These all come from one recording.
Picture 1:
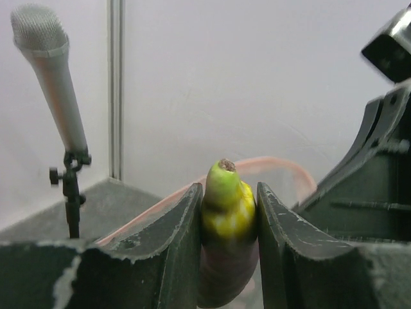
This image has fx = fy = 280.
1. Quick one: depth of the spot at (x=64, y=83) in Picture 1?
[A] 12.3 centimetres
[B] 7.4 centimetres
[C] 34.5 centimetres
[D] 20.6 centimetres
[C]
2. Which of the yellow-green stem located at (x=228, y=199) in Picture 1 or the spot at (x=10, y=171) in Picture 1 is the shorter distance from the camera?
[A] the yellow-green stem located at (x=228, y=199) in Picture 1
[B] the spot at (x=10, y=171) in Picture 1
[A]
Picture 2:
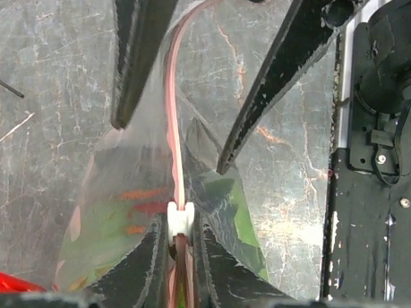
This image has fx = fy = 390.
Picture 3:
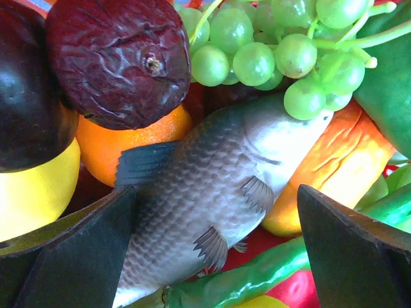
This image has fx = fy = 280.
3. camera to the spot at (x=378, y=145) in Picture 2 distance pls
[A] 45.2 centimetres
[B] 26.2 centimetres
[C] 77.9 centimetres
[A]
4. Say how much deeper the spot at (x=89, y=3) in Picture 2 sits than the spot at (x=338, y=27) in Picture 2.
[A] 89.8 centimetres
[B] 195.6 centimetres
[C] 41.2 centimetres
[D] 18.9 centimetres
[C]
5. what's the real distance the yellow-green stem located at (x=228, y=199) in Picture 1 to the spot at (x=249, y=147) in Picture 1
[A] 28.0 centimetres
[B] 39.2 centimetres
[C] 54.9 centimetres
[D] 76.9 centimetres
[C]
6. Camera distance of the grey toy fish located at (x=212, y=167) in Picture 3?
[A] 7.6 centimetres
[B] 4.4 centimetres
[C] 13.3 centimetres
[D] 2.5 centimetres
[C]
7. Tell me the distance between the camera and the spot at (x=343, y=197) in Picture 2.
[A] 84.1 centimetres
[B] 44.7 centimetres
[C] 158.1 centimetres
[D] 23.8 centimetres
[B]
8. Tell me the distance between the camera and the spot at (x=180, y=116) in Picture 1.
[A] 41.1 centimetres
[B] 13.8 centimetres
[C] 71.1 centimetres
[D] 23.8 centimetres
[C]
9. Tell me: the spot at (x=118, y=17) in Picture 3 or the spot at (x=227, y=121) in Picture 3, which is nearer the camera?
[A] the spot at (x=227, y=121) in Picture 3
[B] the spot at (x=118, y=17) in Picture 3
[B]
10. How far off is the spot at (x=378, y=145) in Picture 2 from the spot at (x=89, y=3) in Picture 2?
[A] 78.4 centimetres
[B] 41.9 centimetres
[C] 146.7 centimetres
[B]
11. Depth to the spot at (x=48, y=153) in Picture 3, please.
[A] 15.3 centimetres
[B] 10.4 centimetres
[B]
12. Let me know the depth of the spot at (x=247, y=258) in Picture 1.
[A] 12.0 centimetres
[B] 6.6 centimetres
[A]
